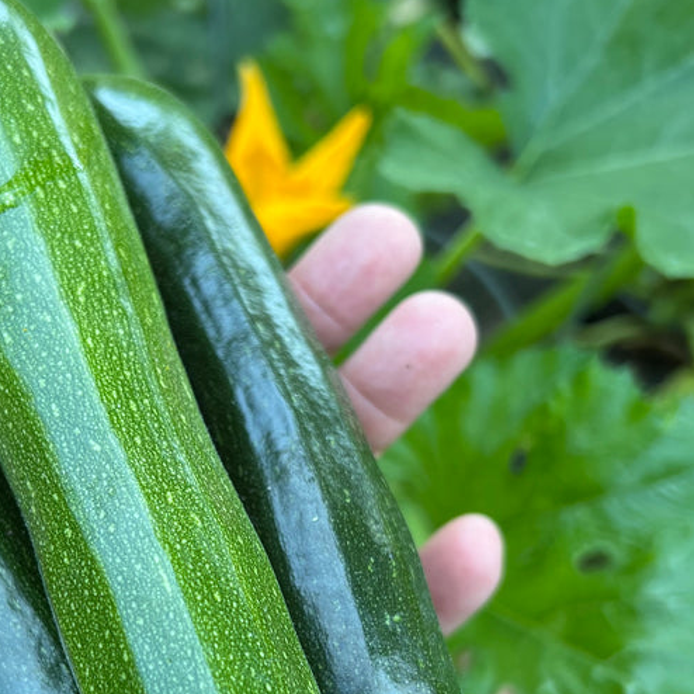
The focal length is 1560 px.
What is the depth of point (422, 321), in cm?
38.7
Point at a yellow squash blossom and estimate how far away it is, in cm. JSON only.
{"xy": [285, 176], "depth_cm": 44.2}
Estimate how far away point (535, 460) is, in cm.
40.9
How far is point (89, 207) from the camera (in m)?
0.309
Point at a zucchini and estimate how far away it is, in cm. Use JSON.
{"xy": [100, 451], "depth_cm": 29.1}
